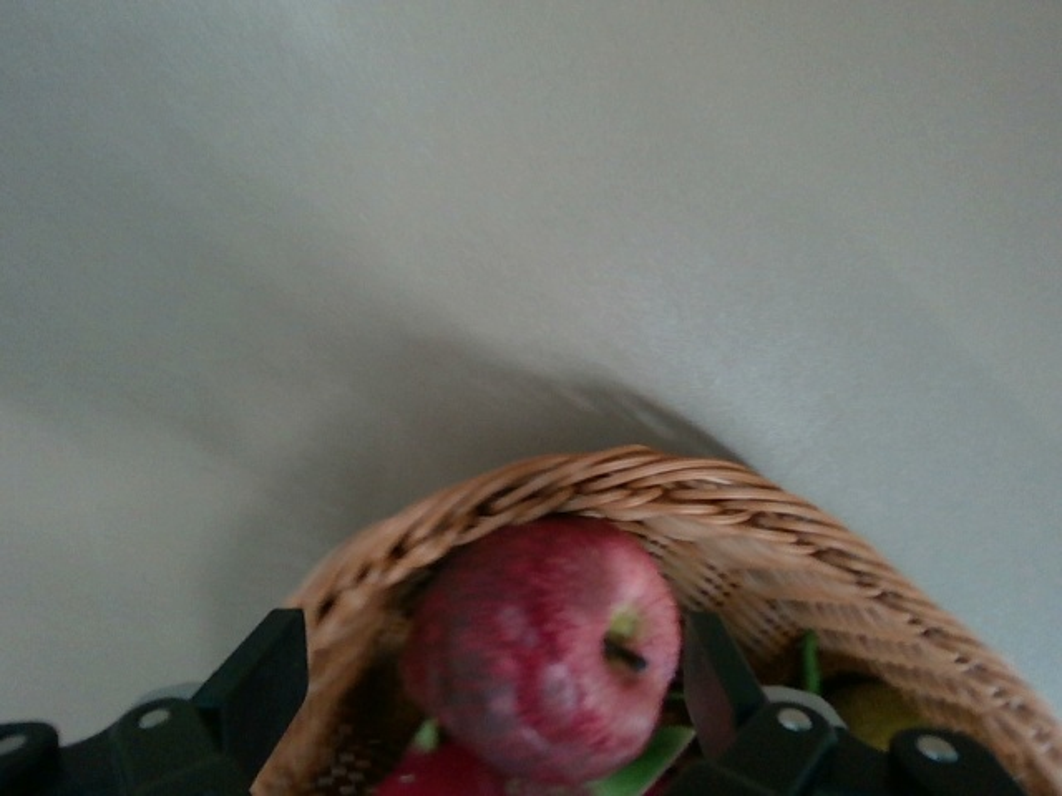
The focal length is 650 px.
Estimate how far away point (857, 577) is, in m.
0.206
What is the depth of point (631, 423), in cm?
24.8
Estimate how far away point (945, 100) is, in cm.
23.1
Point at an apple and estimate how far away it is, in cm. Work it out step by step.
Pixel: (540, 650)
Edge pixels: (474, 753), (629, 535)
Span in the image = √((629 - 474)² + (753 - 535)²) = 267 px
Actual span ≈ 7.3 cm
Depth = focal length × actual span / span in the image = 650 × 7.3 / 267 = 17.8 cm
